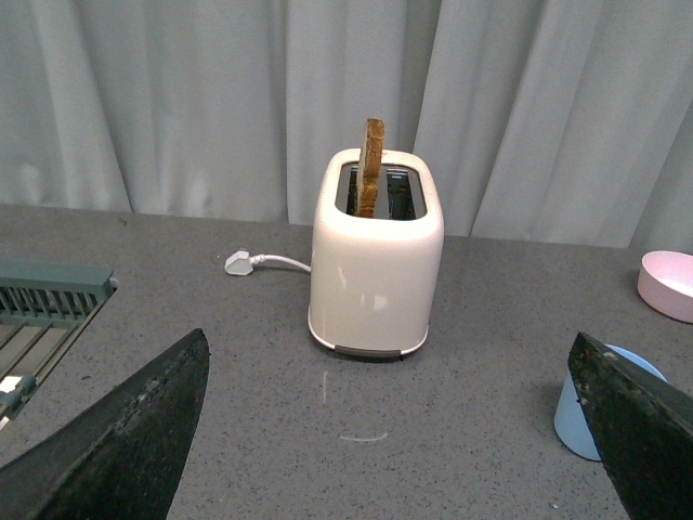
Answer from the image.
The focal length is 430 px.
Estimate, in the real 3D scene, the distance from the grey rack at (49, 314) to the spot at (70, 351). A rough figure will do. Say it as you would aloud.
Seven inches.
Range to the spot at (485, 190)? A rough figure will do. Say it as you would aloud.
Twenty-six inches.
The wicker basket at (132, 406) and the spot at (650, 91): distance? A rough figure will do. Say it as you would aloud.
Not found.
